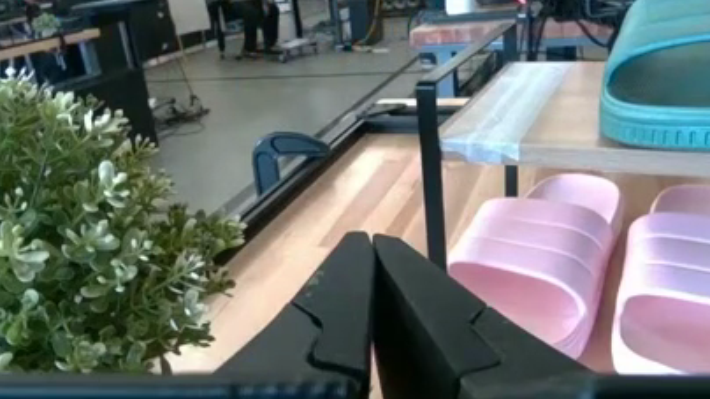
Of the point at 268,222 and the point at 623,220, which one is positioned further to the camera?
the point at 268,222

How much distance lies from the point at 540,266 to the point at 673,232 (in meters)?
0.103

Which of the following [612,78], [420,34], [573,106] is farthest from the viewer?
[420,34]

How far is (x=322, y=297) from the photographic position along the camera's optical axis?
0.078 metres

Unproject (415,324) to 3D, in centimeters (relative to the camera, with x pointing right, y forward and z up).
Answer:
(0.8, 7.4, -1.6)

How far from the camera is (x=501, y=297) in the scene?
0.382 m

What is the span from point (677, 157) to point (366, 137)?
22.66 inches

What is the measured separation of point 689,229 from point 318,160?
16.99 inches

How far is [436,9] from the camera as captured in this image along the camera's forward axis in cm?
215.3

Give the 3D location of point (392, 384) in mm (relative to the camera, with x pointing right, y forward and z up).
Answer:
(6, 89, -28)

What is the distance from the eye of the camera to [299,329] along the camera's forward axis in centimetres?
6.9

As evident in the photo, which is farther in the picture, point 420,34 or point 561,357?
point 420,34

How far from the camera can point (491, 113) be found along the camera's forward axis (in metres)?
0.331

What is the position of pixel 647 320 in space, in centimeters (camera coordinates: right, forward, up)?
(17.0, 34.2, -7.0)

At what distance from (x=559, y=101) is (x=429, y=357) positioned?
0.994 feet

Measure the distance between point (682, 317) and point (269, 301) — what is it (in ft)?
0.894

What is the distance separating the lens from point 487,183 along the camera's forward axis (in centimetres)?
59.0

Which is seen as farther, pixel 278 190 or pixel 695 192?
pixel 278 190

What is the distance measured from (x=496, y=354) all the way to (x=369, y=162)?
2.148 feet

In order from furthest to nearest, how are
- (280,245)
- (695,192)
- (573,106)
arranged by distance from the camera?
1. (280,245)
2. (695,192)
3. (573,106)

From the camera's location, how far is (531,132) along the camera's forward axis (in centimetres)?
29.5

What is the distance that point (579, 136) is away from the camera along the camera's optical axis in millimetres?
283

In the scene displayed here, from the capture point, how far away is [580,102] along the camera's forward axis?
0.335 meters
